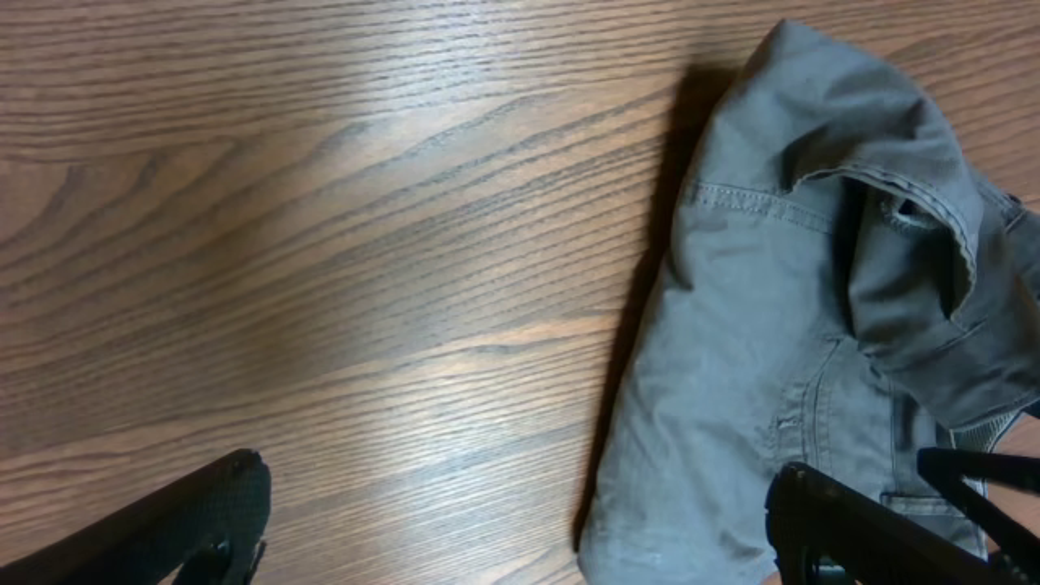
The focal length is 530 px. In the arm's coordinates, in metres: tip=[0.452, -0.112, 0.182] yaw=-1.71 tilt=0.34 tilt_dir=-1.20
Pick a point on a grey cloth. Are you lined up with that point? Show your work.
Grey cloth: at (839, 342)
Where the gripper would land: (409, 255)
Gap right in the picture ≈ 0.259 m
Gap up in the picture ≈ -0.063 m
Picture right, in the arm's axes = (cos(yaw), sin(yaw)) = (cos(-1.71), sin(-1.71)) = (-0.139, -0.990)
Picture up, in the arm's axes = (-sin(yaw), cos(yaw)) = (0.990, -0.139)
Move = gap right * picture right + gap up * picture up = 0.259 * (-0.139, -0.990) + (-0.063) * (0.990, -0.139) = (-0.098, -0.248) m
Target = tip + move = (0.452, -0.112) + (-0.098, -0.248) = (0.354, -0.360) m
Distance to move = sqrt((-0.098)^2 + (-0.248)^2) = 0.267 m
Lined up (within 0.02 m)? 0.267 >= 0.02, so no
